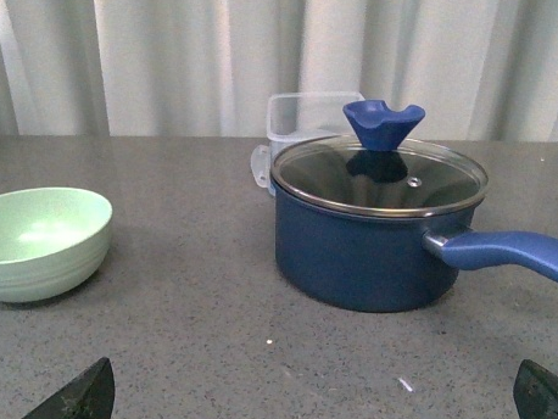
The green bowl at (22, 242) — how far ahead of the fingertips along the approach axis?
312 mm
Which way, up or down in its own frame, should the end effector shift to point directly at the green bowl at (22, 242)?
Down
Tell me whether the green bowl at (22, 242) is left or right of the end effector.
Left
